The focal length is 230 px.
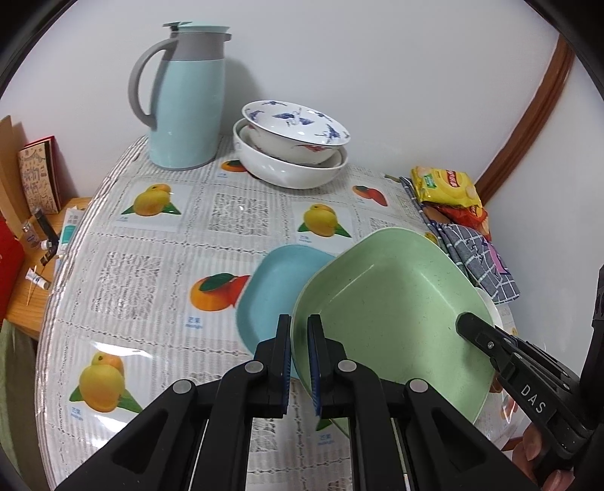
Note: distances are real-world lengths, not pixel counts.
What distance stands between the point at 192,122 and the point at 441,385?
0.42 meters

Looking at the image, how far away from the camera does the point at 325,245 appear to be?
315 millimetres

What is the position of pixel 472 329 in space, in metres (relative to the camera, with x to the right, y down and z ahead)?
(0.129, 0.049, 0.131)

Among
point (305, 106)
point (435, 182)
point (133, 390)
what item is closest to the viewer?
point (133, 390)

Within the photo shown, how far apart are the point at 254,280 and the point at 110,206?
240mm

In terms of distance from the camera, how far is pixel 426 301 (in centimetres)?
16.8

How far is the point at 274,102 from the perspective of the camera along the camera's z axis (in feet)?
1.16

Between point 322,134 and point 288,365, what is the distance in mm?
414

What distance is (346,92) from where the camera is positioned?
0.37 m

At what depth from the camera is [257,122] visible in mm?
348

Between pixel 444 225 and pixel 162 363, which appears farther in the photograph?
pixel 444 225

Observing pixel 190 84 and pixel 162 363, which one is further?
pixel 190 84

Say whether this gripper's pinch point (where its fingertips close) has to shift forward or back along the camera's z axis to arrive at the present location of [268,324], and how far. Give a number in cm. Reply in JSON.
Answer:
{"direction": "forward", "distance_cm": 9.2}

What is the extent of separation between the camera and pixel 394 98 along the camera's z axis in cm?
38.0

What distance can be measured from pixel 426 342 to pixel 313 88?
459mm

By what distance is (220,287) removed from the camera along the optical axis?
9.27 inches

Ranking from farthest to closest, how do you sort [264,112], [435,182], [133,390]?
[435,182], [264,112], [133,390]

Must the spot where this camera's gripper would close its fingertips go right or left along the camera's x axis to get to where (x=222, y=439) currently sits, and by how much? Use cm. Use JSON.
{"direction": "left", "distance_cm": 1.9}

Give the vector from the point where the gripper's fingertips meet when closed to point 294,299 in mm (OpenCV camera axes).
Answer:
(-4, 4, 115)

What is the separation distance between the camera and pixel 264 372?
0.244 ft

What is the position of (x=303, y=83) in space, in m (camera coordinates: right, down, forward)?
(0.011, -0.347, 0.350)

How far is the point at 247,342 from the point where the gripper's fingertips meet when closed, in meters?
0.08

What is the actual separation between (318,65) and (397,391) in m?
0.49

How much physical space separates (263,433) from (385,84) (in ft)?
1.97

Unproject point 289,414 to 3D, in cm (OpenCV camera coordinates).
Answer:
(-0.8, 14.1, 18.3)

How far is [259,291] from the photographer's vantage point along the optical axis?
22.9cm

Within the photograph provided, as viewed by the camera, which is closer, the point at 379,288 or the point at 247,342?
the point at 379,288
